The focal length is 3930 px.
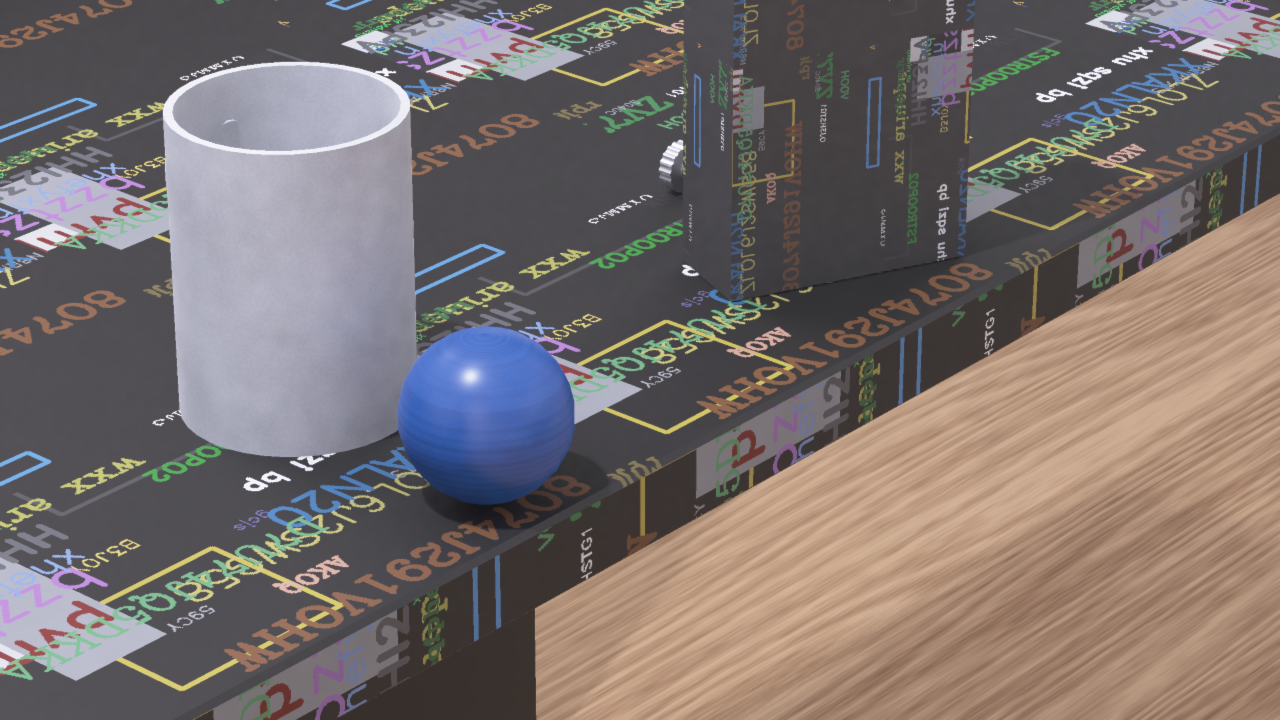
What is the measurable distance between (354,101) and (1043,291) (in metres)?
0.282

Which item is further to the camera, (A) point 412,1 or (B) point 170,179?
(A) point 412,1

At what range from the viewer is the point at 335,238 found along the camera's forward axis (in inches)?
49.64

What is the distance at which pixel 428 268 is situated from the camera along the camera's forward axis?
1.426 m

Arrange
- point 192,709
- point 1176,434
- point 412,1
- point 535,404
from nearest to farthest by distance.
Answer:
point 192,709 → point 535,404 → point 412,1 → point 1176,434

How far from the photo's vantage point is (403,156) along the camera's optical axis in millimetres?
1275

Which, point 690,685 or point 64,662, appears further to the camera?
point 690,685

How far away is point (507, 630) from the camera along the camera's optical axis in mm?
2447

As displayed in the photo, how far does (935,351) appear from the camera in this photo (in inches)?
54.99

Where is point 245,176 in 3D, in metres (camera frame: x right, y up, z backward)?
(-0.125, 0.058, -1.249)

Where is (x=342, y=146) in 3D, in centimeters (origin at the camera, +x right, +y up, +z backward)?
(-9.5, 6.8, -125.0)

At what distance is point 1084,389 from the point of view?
3.006 meters

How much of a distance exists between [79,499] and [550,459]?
15.4 centimetres

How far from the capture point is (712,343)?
53.89 inches

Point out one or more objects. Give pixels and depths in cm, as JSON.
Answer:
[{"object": "ball", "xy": [486, 415], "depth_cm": 122.6}]

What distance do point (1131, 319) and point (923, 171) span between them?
173.2 cm

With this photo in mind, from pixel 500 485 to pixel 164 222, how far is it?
0.277 metres

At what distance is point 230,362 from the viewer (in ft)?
4.202
